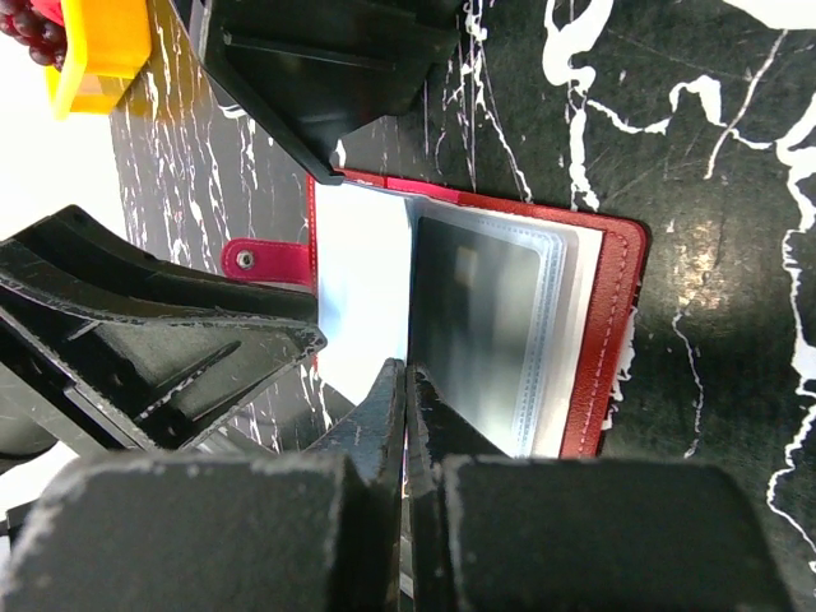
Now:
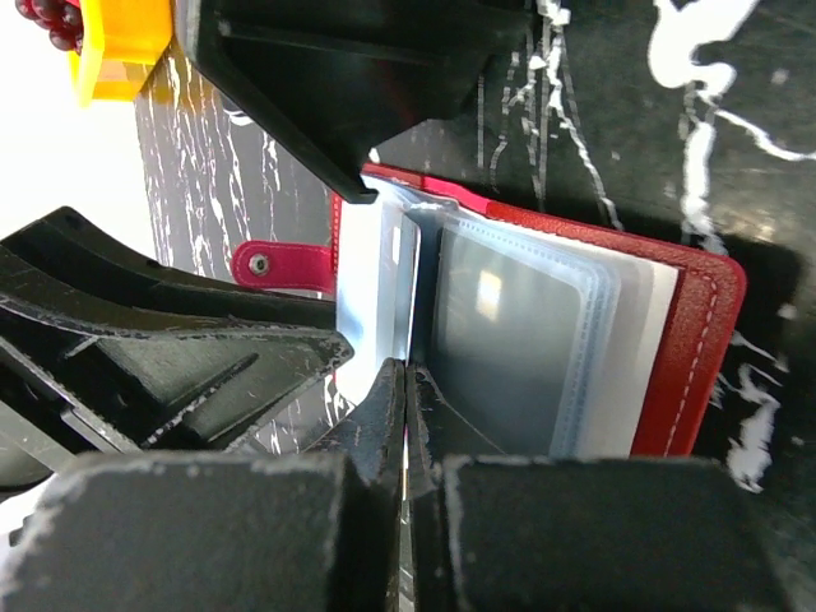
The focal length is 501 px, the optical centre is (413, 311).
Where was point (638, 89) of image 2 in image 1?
[536, 87]
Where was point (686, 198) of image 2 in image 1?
[572, 165]
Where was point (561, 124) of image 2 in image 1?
[485, 116]
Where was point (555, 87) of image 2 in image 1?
[480, 87]
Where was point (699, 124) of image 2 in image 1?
[576, 110]
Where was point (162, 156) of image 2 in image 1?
[139, 166]
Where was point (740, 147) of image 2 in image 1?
[602, 126]
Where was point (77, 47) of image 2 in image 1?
[56, 62]
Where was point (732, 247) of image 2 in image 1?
[603, 199]
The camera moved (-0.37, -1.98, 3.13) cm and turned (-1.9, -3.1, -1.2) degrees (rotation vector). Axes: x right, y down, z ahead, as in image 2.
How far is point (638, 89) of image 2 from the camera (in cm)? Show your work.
Same point in image 1: (536, 87)
Lens distortion: small
With the camera's turn undone = (536, 87) rotated by (1.9, 3.1, 1.2) degrees = (572, 66)
Parallax in x = 572 − 638 = -66 px
Pixels from centre = 572 − 413 = 159 px
Depth = (focal length × move right − pixels from centre × move ahead) / parallax = (501 × (-0.37) − 159 × 3.13) / (-66) = (-185.37 − 497.67) / (-66) = -683.04 / (-66) = 10.3 cm
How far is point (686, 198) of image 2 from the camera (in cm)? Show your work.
Same point in image 1: (572, 165)
Lens distortion: small
With the camera's turn undone = (572, 165) rotated by (1.9, 3.1, 1.2) degrees = (608, 148)
Parallax in x = 608 − 686 = -78 px
Pixels from centre = 608 − 413 = 195 px
Depth = (focal length × move right − pixels from centre × move ahead) / parallax = (501 × (-0.37) − 195 × 3.13) / (-78) = (-185.37 − 610.35) / (-78) = -795.72 / (-78) = 10.2 cm
